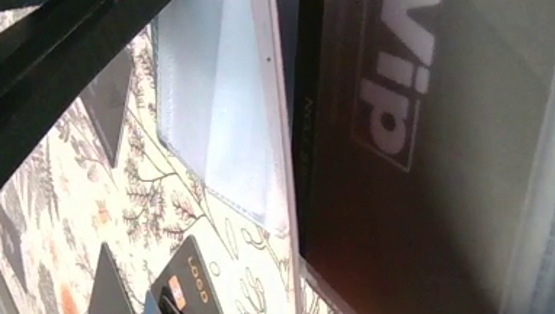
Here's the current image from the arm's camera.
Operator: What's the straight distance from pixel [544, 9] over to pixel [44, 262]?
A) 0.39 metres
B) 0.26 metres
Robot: A) 0.39 metres
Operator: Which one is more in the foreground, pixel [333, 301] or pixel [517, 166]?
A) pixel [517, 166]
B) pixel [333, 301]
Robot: A) pixel [517, 166]
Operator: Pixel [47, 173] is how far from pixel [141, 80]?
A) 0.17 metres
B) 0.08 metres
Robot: A) 0.17 metres
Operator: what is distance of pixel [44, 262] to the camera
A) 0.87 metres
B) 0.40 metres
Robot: B) 0.40 metres
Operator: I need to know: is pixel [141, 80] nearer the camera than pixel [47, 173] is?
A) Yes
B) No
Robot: A) Yes
